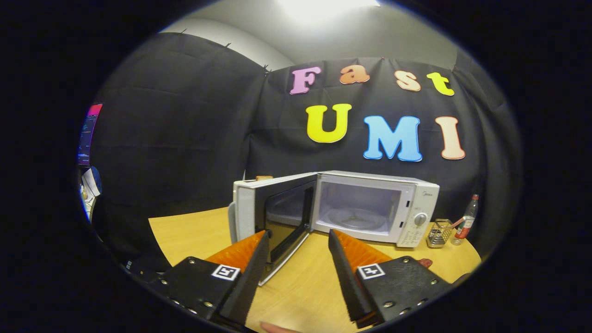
Depth-wise, of the table at 194,231 and the dial at 420,219, the nearer is the dial.
Measured point to point, point 418,145 and the table at 194,231 are 1.103 m apart.
In camera coordinates, point 214,166 has a depth of 0.907 m.
The depth of point 203,153 is 0.830 m.
Between the turntable at 354,217 and point 207,162, the one more in the foreground is the turntable at 354,217.
From the viewpoint of this photo, point 418,145 is 0.639 m away.
